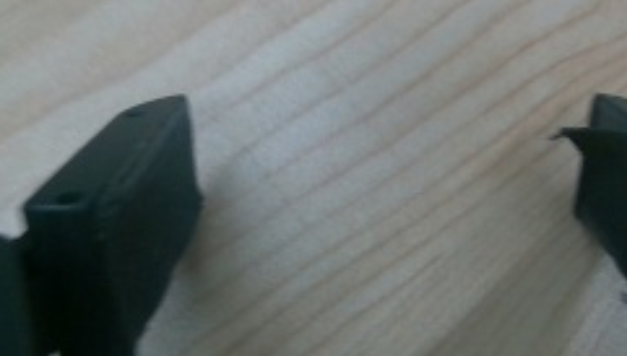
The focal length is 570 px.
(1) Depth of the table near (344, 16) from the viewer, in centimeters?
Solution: It's about 12.0 centimeters away.
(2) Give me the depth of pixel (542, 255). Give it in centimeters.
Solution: It's roughly 10.2 centimeters from the lens.
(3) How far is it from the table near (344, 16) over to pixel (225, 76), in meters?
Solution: About 0.029 meters apart.
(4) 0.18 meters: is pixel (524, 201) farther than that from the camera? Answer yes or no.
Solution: No.
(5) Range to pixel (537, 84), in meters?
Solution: The camera is 0.112 meters from pixel (537, 84).
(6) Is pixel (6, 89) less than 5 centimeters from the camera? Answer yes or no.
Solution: No.
